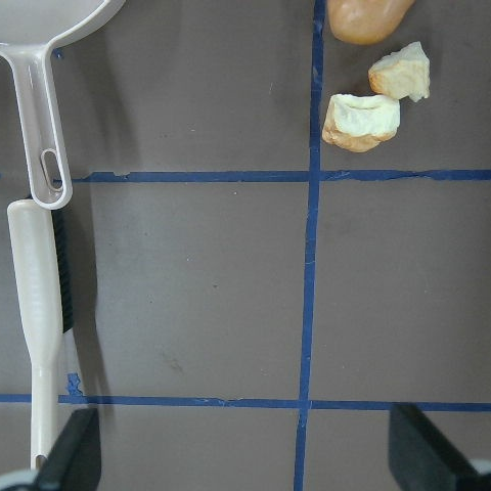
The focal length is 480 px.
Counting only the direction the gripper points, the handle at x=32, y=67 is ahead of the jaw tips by 222 mm.
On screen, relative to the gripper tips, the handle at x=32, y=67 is higher.
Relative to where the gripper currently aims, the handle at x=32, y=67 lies 147 mm to the left and 174 mm up.
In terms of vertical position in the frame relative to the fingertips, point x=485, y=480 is further down.
